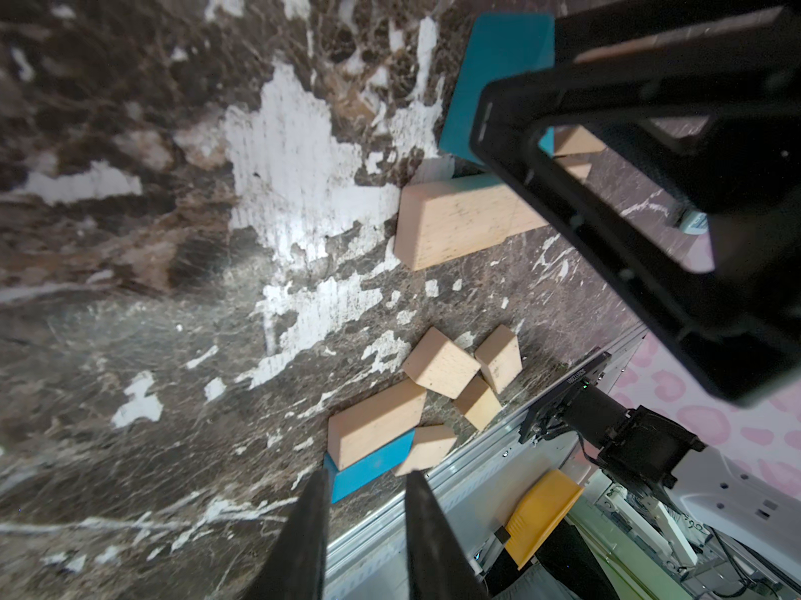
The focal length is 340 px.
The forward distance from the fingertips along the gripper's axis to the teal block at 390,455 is 0.085 m.
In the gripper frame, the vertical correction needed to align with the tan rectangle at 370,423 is 0.048 m down.
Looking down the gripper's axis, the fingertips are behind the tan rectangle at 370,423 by 0.070 m.
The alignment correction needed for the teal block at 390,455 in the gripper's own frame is 0.014 m to the right and 0.090 m down.
